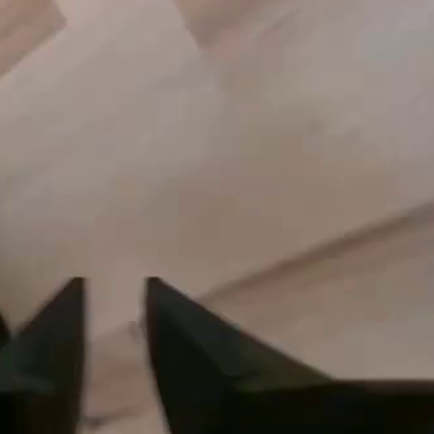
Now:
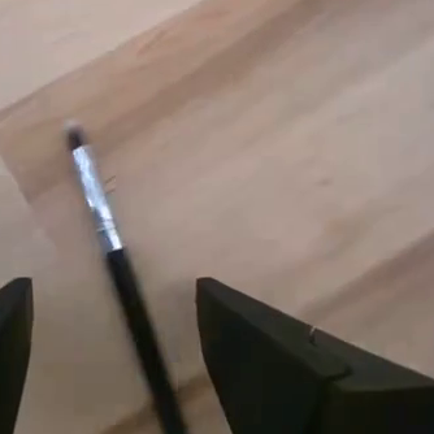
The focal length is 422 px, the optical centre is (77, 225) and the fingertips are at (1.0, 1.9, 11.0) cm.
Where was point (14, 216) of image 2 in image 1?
[184, 63]
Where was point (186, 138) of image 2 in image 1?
out of view
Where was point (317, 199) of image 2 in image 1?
out of view
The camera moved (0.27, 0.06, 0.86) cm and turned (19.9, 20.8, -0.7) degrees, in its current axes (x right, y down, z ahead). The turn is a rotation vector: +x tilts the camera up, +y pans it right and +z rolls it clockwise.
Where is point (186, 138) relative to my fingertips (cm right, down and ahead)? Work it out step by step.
In image 1: out of view, so can't triangulate
Depth ~ 12.4 cm
Right of the camera = (x - centre x) * depth / focal length = (186 - 77) * 12.4 / 422 = 3.2 cm
Down from the camera = (y - centre y) * depth / focal length = (138 - 225) * 12.4 / 422 = -2.6 cm
Offset = (right, down, depth) - fingertips = (3.2, -2.6, 12.4) - (1.0, 1.9, 11.0) = (2.2, -4.5, 1.4) cm
Between the fingers? no
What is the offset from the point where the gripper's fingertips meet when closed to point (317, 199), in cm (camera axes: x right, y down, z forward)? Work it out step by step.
In image 1: out of view, so can't triangulate
Depth ~ 12.2 cm
Right of the camera = (x - centre x) * depth / focal length = (317 - 77) * 12.2 / 422 = 6.9 cm
Down from the camera = (y - centre y) * depth / focal length = (199 - 225) * 12.2 / 422 = -0.8 cm
Offset = (right, down, depth) - fingertips = (6.9, -0.8, 12.2) - (1.0, 1.9, 11.0) = (5.9, -2.7, 1.2) cm
Between the fingers? no
